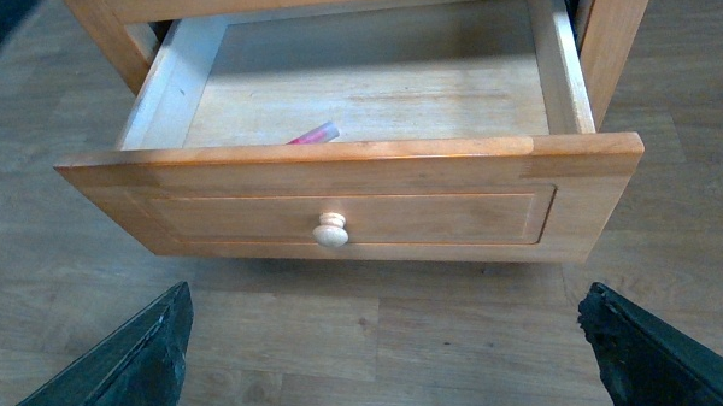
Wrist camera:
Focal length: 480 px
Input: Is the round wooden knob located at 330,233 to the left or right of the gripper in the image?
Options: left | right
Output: left
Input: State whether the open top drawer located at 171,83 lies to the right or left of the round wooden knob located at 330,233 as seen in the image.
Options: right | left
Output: left
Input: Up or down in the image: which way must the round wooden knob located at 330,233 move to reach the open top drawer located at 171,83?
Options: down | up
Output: up
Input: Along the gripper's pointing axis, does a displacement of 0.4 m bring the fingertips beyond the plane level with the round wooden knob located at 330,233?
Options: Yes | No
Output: Yes
